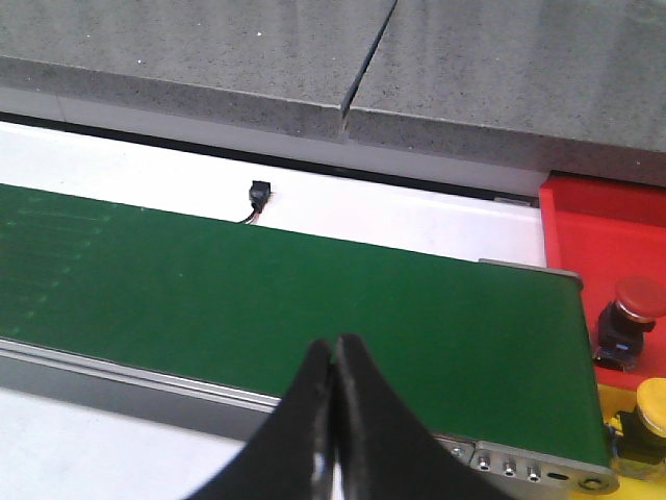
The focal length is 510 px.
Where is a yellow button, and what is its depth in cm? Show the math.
Position in the image: (650, 393)
Endpoints: (651, 378), (651, 431)
Size in the image = 431 − 378 = 53 px
True size ≈ 3.3 cm
Distance = focal length × true size ÷ size in the image = 510 × 3.3 ÷ 53 = 31.8 cm
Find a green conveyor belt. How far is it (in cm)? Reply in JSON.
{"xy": [195, 297], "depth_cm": 37.4}
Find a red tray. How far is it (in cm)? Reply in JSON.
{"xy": [605, 226], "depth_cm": 54.4}
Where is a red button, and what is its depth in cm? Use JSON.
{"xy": [641, 296], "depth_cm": 37.5}
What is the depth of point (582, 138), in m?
0.496
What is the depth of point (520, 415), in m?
0.315
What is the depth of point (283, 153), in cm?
60.8
